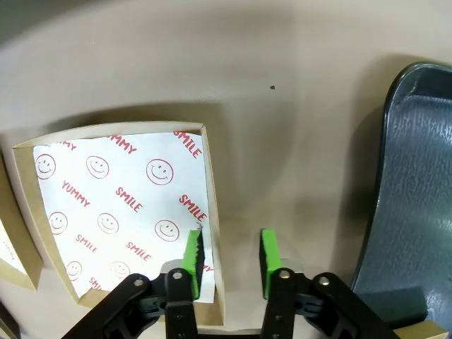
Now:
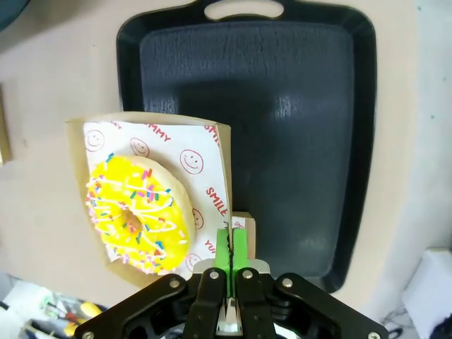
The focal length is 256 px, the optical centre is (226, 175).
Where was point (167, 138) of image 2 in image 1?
moved
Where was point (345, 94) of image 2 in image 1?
out of view
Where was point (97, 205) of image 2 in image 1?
moved
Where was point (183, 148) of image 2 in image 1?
moved
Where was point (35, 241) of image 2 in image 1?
out of view
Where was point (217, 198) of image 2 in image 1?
moved
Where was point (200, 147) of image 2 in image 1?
moved
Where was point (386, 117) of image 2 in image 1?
out of view
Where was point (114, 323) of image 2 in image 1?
on the gripper
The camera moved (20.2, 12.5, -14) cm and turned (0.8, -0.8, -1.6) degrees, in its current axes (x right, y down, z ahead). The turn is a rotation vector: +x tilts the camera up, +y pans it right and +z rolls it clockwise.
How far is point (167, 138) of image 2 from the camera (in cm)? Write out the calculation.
In image 1: it moved, so can't triangulate
Estimated depth ≈ 14.7 cm
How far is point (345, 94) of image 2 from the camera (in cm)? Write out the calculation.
In image 1: out of view, so can't triangulate
Estimated depth ≈ 26.4 cm
